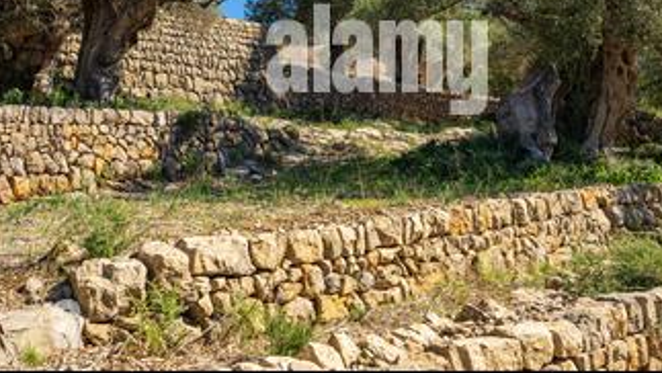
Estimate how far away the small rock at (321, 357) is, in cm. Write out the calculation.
Endpoints: (305, 346), (345, 367)
True span ≈ 32.1 cm
Span in the image = √((345 - 305)² + (367 - 346)²) = 45 px
Focal length ≈ 760 px
Depth = focal length × true span / span in the image = 760 × 32.1 / 45 = 542.1 cm
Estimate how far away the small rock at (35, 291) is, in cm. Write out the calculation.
Endpoints: (33, 275), (33, 303)
True span ≈ 21.5 cm
Span in the image = 303 - 275 = 28 px
Depth = focal length × true span / span in the image = 760 × 21.5 / 28 = 583.6 cm
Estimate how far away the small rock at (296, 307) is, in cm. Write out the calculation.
Endpoints: (281, 309), (315, 309)
True span ≈ 32.2 cm
Span in the image = 315 - 281 = 34 px
Depth = focal length × true span / span in the image = 760 × 32.2 / 34 = 719.8 cm
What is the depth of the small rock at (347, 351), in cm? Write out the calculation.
Endpoints: (335, 331), (356, 363)
True span ≈ 27.5 cm
Span in the image = √((356 - 335)² + (363 - 331)²) = 38 px
Depth = focal length × true span / span in the image = 760 × 27.5 / 38 = 550.0 cm
